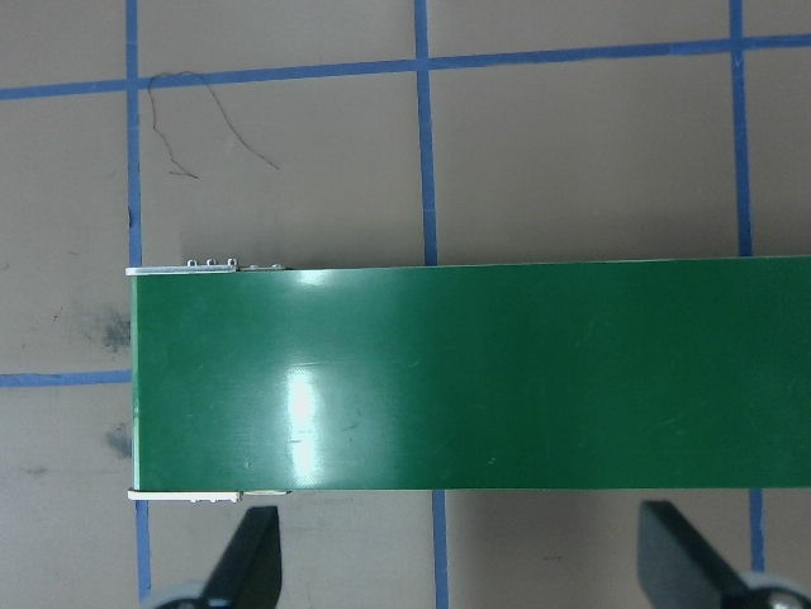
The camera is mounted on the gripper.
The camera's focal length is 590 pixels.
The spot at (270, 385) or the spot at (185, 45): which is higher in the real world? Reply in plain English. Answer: It's the spot at (270, 385).
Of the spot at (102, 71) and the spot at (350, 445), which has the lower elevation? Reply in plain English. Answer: The spot at (102, 71) is lower.
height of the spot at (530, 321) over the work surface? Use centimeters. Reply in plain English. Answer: It's 6.3 cm up.
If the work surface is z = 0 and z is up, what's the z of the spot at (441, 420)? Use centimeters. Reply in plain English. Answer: Its height is 6.5 cm.
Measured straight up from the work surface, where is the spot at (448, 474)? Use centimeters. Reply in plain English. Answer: It's 6.6 cm up.
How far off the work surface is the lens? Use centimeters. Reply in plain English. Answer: It's 46.4 cm up.
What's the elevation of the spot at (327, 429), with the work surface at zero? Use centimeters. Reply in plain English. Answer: It's 6.6 cm up.
